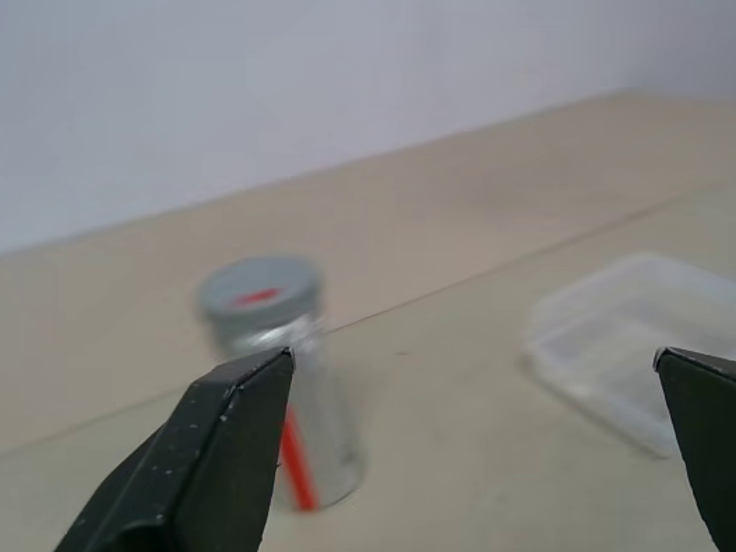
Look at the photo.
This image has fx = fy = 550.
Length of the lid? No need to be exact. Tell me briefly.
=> Probably 45 mm.
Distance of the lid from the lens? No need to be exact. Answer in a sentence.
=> Its depth is about 213 mm.
